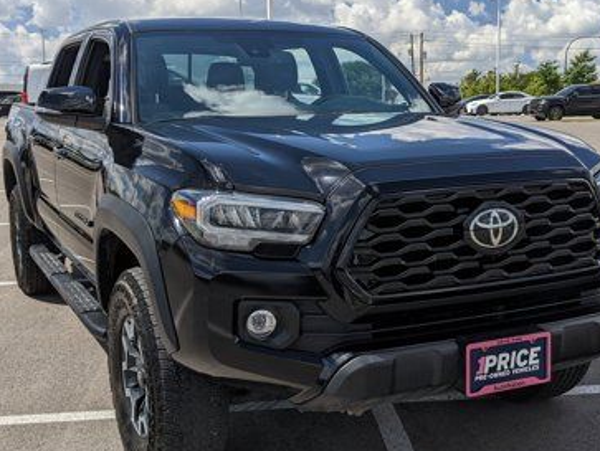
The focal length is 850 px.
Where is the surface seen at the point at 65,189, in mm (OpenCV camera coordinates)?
(-1287, -200, 4693)

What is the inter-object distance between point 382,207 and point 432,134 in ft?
2.32

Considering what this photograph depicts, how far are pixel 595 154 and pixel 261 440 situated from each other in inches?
74.9

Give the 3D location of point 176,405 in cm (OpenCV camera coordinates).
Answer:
(-45, 65, 308)

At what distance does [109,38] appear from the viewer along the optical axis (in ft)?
14.3

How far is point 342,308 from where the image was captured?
2791mm

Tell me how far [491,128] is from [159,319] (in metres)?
1.65

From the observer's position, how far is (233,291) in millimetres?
2775

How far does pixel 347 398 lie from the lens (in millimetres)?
2733

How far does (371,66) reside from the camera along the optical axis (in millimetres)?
4660

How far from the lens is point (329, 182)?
9.33 ft

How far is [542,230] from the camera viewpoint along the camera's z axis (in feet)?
10.1

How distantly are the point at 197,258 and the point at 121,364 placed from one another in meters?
0.90

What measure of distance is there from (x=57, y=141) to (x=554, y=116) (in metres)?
37.8

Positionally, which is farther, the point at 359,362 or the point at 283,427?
the point at 283,427

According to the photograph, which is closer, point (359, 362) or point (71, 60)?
point (359, 362)

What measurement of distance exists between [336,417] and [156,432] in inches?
46.3

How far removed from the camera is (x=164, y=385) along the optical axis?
3061 millimetres

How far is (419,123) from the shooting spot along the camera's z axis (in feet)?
12.3

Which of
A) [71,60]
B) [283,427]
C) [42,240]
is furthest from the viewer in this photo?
[42,240]

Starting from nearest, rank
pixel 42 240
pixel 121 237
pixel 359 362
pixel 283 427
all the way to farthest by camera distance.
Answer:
pixel 359 362
pixel 121 237
pixel 283 427
pixel 42 240

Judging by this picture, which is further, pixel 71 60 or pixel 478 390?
pixel 71 60

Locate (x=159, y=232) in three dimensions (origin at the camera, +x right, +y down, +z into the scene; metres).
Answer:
(-0.49, 0.02, 2.99)
